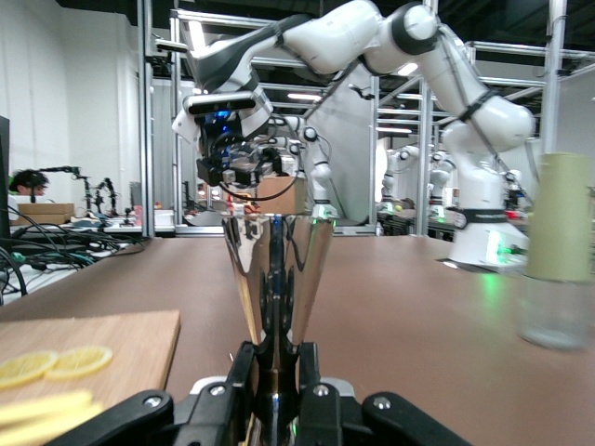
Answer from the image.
- Which sits further from the lens, the surface at [258, 286] or the surface at [567, 207]?
- The surface at [567, 207].
- Find the distance between the surface at [498, 251] and the camera. Report lengths in centimeters. No need to be exact.
- 87 cm.
- I want to know how far the surface at [463, 72] is from the camera. Report lengths in centimeters. No need to be exact.
- 70 cm.
- Roughly how far is the surface at [463, 72] from the surface at [3, 322] in the actual scene in centimeters? No need to be exact.
- 87 cm.
